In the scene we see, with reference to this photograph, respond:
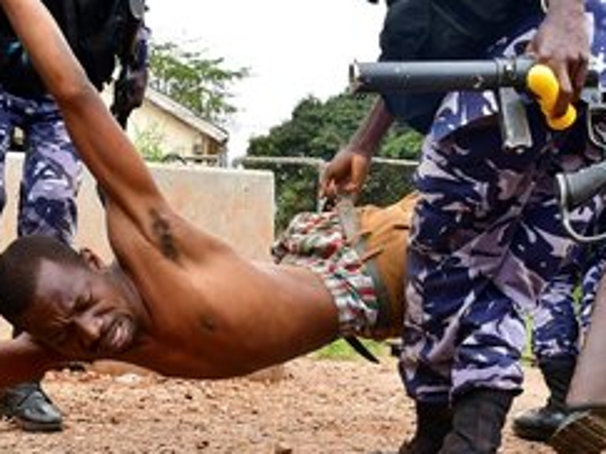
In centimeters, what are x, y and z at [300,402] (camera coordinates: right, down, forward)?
(-1, 72, 538)

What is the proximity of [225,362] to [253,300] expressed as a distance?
154 mm

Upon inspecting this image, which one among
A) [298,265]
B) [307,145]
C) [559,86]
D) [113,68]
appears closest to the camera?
[559,86]

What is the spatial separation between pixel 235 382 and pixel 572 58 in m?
3.26

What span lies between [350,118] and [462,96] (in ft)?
86.2

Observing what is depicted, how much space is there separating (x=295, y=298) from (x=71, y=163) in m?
1.43

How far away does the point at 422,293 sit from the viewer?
10.6 ft

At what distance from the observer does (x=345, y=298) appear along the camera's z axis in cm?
327

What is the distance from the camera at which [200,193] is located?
626 cm

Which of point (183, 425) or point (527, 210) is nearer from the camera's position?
point (527, 210)

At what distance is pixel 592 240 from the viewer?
9.93ft

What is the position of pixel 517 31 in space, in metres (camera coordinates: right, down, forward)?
(0.50, -0.46, 3.11)

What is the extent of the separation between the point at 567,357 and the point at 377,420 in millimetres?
738

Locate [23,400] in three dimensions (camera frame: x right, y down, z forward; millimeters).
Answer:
(-901, 559, 4240)

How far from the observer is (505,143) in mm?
2930

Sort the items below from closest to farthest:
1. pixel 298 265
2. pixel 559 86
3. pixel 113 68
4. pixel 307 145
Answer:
pixel 559 86 < pixel 298 265 < pixel 113 68 < pixel 307 145

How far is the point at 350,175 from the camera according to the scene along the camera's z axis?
11.7 feet

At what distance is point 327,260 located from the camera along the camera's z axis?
3.38 meters

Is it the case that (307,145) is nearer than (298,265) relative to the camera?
No

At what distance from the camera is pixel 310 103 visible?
30.3 m

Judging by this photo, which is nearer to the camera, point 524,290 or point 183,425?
point 524,290

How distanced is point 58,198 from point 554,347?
73.2 inches

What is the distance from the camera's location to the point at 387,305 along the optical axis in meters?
3.34
